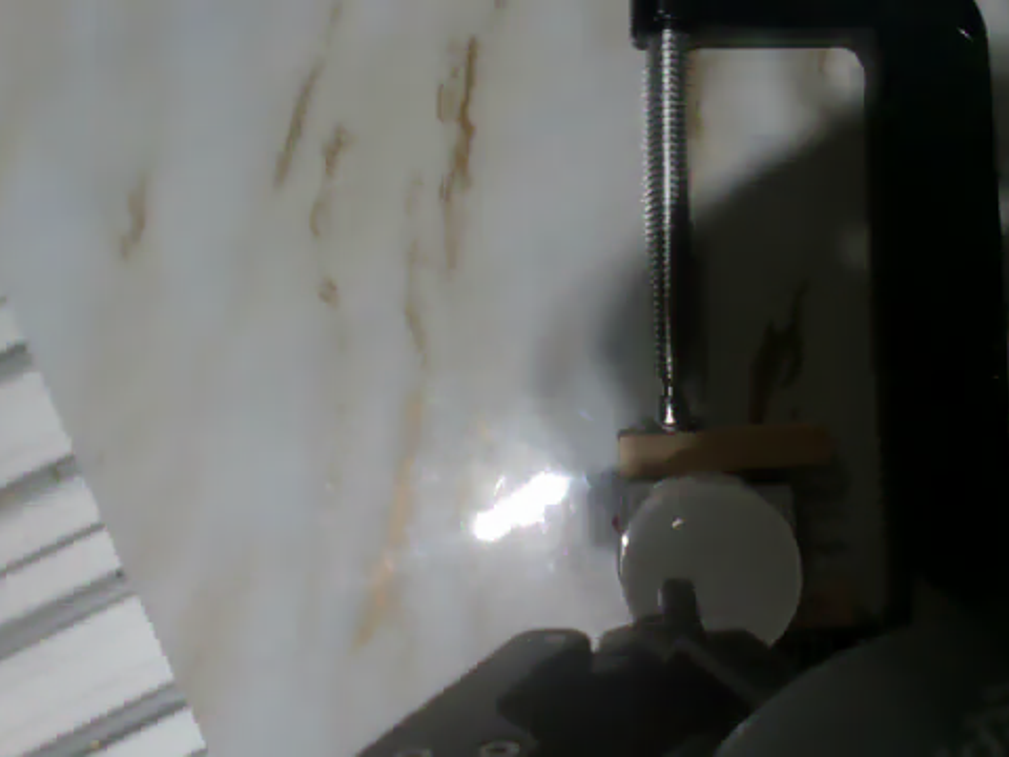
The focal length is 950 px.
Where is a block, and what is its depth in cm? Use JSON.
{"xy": [724, 451], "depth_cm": 32.9}
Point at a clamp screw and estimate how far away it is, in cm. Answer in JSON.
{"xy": [671, 211], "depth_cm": 35.4}
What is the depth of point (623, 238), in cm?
35.3
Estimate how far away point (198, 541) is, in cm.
34.7
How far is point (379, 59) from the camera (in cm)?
35.4
